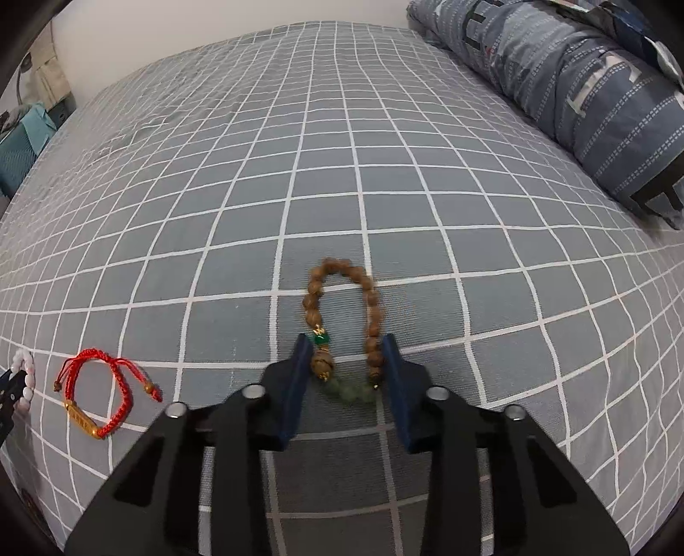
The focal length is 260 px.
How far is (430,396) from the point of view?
2.67 inches

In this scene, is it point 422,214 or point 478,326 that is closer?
point 478,326

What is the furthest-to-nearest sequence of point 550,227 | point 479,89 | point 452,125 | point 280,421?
point 479,89 → point 452,125 → point 550,227 → point 280,421

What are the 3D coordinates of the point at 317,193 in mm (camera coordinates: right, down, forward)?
(-22, -60, 176)

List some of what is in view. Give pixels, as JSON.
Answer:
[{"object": "brown bead bracelet", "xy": [338, 267]}, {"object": "red cord bracelet", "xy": [98, 385]}, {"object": "rolled quilt", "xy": [577, 86]}]

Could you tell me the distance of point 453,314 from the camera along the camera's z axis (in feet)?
0.41

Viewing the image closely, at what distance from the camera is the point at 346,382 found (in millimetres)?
108

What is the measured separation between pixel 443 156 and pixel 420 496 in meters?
0.25

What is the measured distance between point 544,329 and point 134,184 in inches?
14.73

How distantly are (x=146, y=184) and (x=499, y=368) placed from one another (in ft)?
1.06

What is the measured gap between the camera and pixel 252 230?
0.15 meters

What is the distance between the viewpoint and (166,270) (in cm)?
13.7

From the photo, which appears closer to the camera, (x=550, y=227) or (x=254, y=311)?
(x=254, y=311)

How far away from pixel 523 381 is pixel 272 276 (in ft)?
0.47

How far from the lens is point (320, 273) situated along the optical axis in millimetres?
135

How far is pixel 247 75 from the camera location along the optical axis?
15.06 inches

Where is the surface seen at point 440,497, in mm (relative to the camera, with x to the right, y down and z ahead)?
(18, 43, 36)

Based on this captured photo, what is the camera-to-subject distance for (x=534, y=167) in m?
0.22
